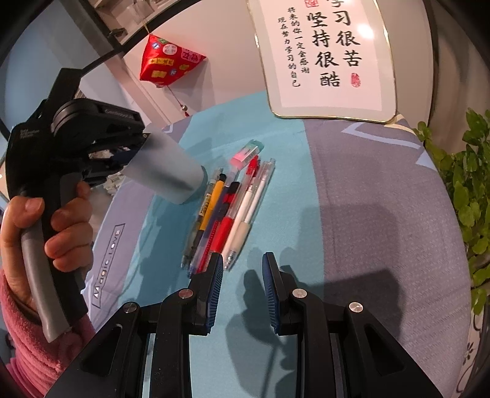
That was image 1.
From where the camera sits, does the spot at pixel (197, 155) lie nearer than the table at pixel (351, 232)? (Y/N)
N
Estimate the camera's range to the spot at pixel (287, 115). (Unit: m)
0.253 m
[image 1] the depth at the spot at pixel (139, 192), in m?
0.326 m
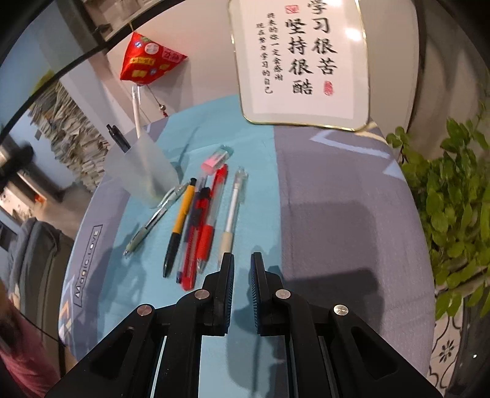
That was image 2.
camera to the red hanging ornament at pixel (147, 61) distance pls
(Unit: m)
0.348 m
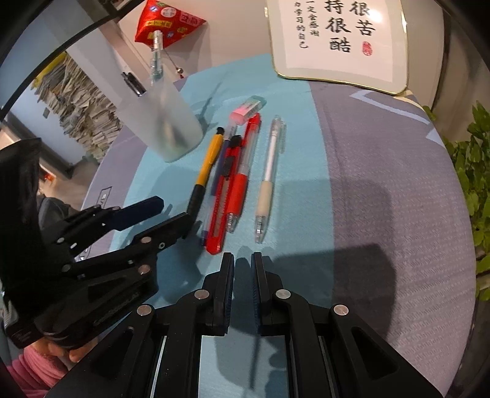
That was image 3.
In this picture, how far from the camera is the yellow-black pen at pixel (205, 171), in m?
0.182 m
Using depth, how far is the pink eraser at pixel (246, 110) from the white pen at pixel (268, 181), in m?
0.104 m
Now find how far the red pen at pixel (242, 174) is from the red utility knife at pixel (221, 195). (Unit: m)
0.025 m
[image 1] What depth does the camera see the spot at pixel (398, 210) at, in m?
0.128 m
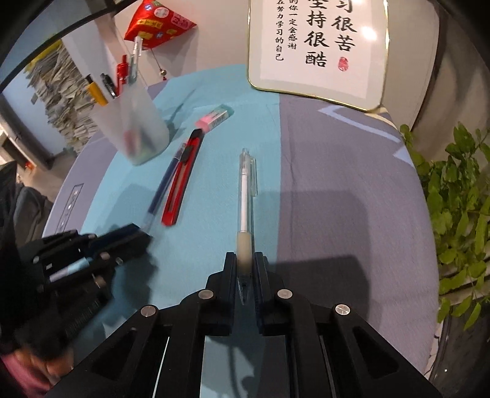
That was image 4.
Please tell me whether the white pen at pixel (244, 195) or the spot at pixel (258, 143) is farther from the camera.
The spot at pixel (258, 143)
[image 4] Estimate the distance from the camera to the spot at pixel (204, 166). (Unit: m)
0.185 m
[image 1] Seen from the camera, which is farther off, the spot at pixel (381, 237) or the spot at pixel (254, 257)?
The spot at pixel (254, 257)
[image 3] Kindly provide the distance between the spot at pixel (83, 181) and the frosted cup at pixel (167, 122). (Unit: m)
2.388 m
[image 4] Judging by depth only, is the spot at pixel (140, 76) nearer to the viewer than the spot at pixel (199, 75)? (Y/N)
N
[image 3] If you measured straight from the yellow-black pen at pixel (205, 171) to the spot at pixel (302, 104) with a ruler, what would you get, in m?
0.136 m
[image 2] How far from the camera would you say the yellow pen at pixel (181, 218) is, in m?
0.213 m
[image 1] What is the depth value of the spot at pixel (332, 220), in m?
0.154 m
